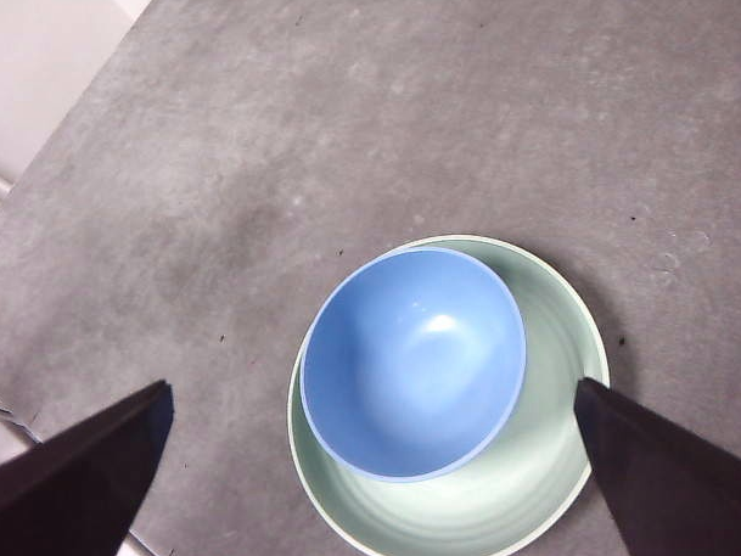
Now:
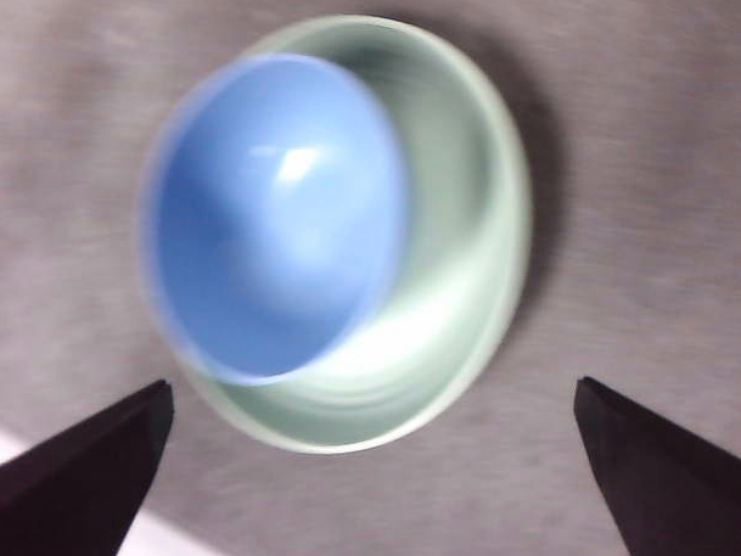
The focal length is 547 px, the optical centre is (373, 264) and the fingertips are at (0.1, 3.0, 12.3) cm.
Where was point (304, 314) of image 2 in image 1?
[409, 445]
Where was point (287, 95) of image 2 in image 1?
[441, 276]
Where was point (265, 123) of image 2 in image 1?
[417, 291]
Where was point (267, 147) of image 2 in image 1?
[409, 309]
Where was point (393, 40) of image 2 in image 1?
[521, 263]
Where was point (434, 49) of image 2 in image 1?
[550, 273]
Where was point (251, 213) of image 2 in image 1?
[380, 354]
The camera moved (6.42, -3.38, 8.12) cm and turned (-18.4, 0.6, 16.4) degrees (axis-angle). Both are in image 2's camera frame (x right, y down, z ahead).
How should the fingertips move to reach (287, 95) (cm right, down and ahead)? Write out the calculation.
Same point in image 1: (441, 276)
Lens distortion: small
With the camera's turn undone = (441, 276) rotated by (18.4, -0.6, -16.4) degrees = (413, 77)
Shift in x = 413 - 287 = 126 px
Pixels from centre = 413 - 373 = 40 px
Depth = (focal length * move right - pixels from centre * move ahead) / shift = (547 * 6.42 - 40 * 8.12) / 126 = (3511.74 - 324.8) / 126 = 3186.94 / 126 = 25.3 cm
Right of the camera = (x - centre x) * depth / focal length = (287 - 373) * 25.3 / 547 = -4.0 cm
Down from the camera = (y - centre y) * depth / focal length = (95 - 264) * 25.3 / 547 = -7.8 cm
From the fingertips = (right, down, depth) - fingertips = (-4.0, -7.8, 25.3) - (0.1, 3.0, 12.3) = (-4.1, -10.8, 13.0) cm
Would closing now pinch that exact spot? no
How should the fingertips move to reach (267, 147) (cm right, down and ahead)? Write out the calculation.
Same point in image 1: (409, 309)
Lens distortion: small
With the camera's turn undone = (409, 309) rotated by (18.4, -0.6, -16.4) degrees = (390, 121)
Shift in x = 390 - 267 = 123 px
Pixels from centre = 390 - 373 = 17 px
Depth = (focal length * move right - pixels from centre * move ahead) / shift = (547 * 6.42 - 17 * 8.12) / 123 = (3511.74 - 138.04) / 123 = 3373.7 / 123 = 27.4 cm
Right of the camera = (x - centre x) * depth / focal length = (267 - 373) * 27.4 / 547 = -5.3 cm
Down from the camera = (y - centre y) * depth / focal length = (147 - 264) * 27.4 / 547 = -5.9 cm
From the fingertips = (right, down, depth) - fingertips = (-5.3, -5.9, 27.4) - (0.1, 3.0, 12.3) = (-5.4, -8.9, 15.1) cm
Would closing now pinch that exact spot? no
